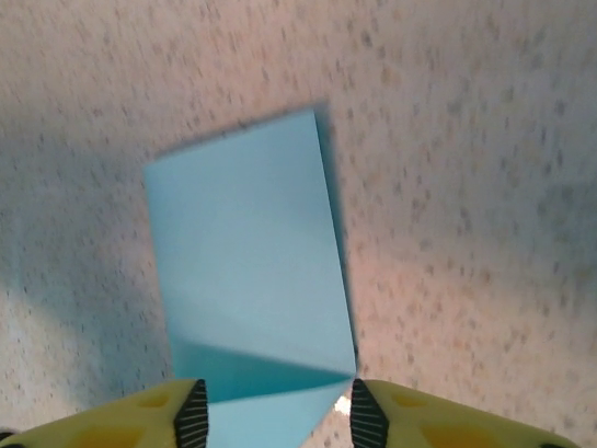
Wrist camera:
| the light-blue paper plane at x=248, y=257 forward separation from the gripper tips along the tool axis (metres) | 0.092 |
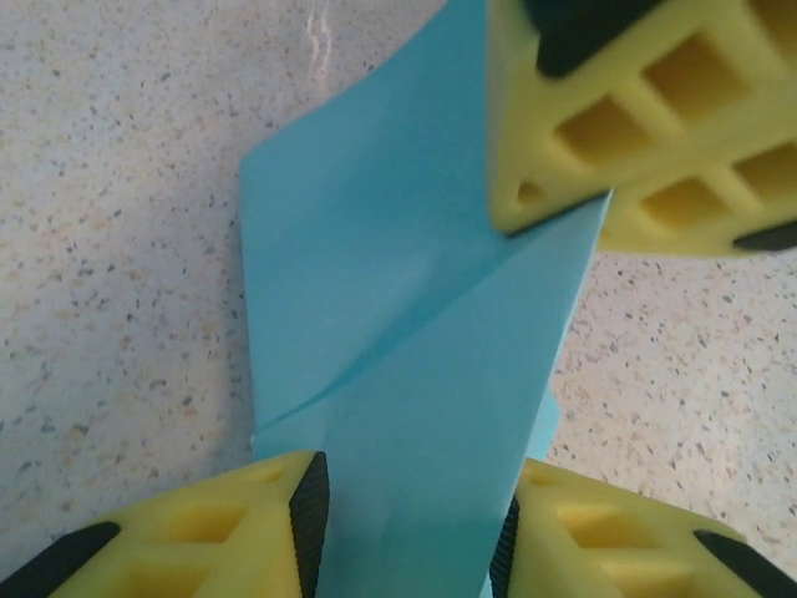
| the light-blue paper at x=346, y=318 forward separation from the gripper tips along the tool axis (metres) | 0.044 |
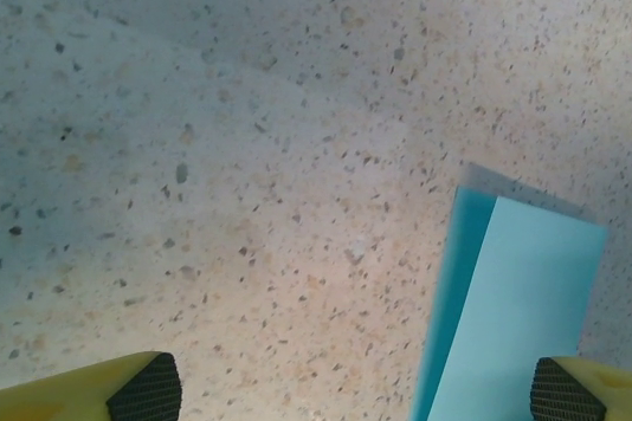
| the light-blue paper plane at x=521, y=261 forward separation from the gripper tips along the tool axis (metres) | 0.107 |
